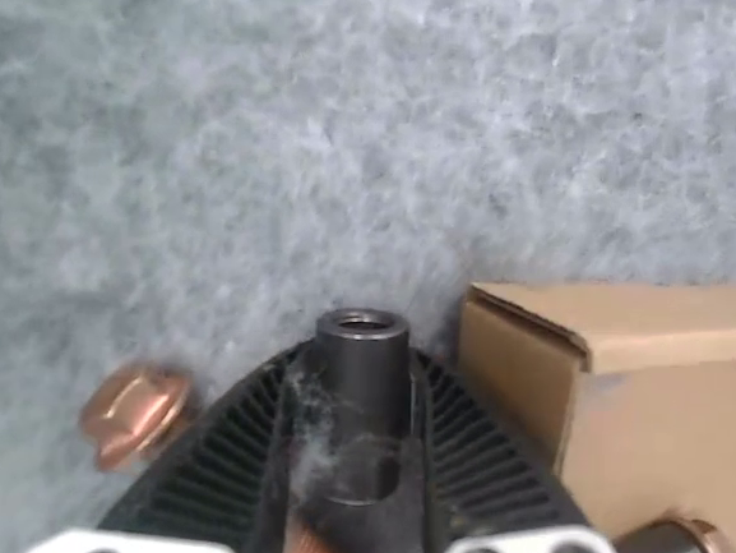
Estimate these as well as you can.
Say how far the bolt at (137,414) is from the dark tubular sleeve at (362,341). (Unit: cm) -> Around 4.8 cm
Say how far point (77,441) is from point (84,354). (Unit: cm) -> Around 1.9 cm
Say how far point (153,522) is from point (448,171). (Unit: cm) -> Around 9.6 cm
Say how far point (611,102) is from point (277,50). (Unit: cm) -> Around 8.7 cm
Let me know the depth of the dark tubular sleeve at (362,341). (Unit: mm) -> Around 106 mm
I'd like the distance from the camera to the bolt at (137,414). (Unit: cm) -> Around 11.5 cm
